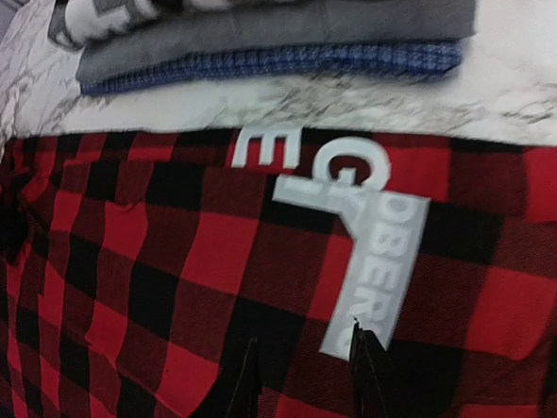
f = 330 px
- What is the two-direction offset between the gripper axis and the cloth at pixel (412, 61), in centimeters?
- right: 5.6 centimeters, up: 8.0 centimeters
- If we only count the gripper's forward direction, how far is the cloth at pixel (412, 61) from the fingertips, in centimeters?
- 9.3 centimeters
